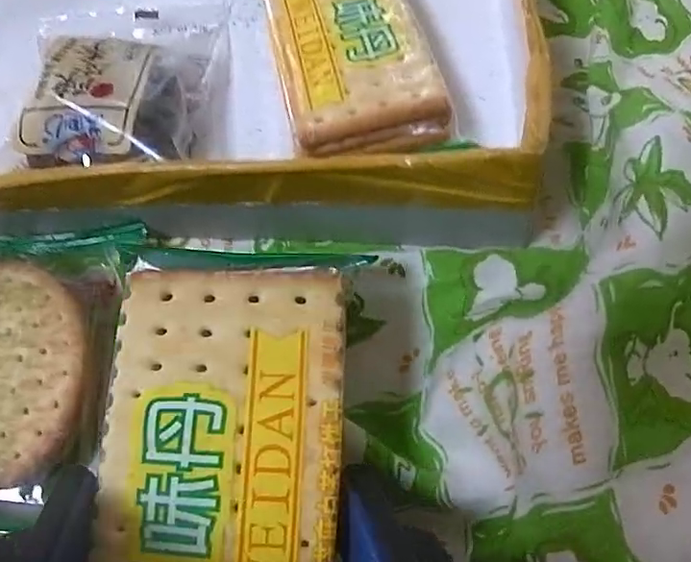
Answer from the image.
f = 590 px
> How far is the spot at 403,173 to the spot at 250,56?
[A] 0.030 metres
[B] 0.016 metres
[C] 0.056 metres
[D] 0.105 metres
[D]
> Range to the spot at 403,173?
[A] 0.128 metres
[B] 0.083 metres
[A]
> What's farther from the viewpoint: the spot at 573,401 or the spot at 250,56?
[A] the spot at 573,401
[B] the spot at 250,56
[B]
